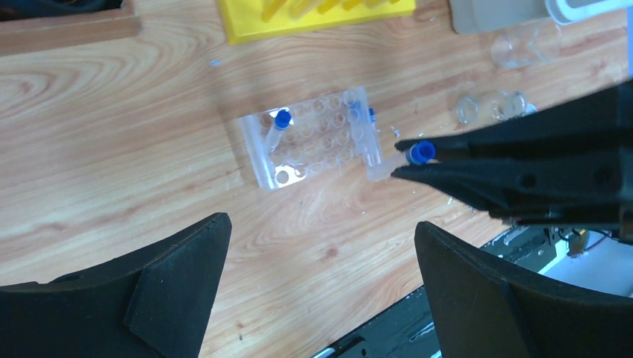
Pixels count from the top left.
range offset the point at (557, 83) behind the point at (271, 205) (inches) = 8
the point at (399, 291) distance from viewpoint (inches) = 18
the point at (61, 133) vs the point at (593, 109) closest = point at (593, 109)
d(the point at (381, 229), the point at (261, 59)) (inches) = 10
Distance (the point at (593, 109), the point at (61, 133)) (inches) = 14
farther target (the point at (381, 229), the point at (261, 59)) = point at (381, 229)
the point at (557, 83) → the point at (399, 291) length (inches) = 18
